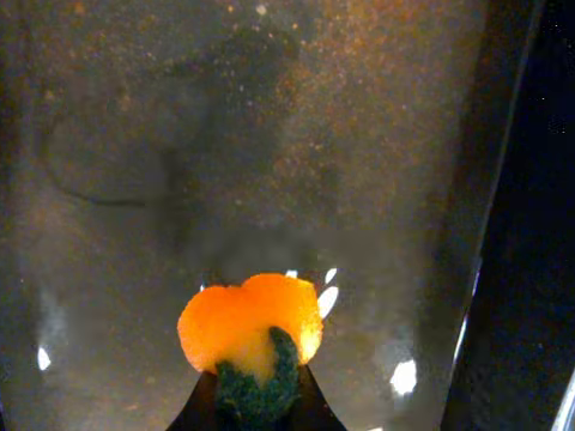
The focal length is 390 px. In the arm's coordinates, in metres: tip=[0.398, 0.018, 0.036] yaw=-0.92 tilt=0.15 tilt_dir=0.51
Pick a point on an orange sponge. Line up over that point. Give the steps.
Orange sponge: at (249, 323)
Spot straight below the gripper: (256, 277)
Error right in the picture ≈ -0.002 m
Error up in the picture ≈ 0.013 m (as if seen from straight overhead; perspective puts the point's pixel below the landing spot)
Picture right, in the arm's axes = (cos(yaw), sin(yaw)) = (cos(-0.92), sin(-0.92)) = (0.606, -0.796)
Picture up, in the arm's axes = (-sin(yaw), cos(yaw)) = (0.796, 0.606)
Move = error right × picture right + error up × picture up = -0.002 × (0.606, -0.796) + 0.013 × (0.796, 0.606) = (0.009, 0.009) m
New position = tip + move = (0.398, 0.018) + (0.009, 0.009) = (0.407, 0.027) m
Distance to move = √(0.009² + 0.009²) = 0.013 m
Lined up before moving (within 0.02 m)? 0.013 < 0.02, so yes
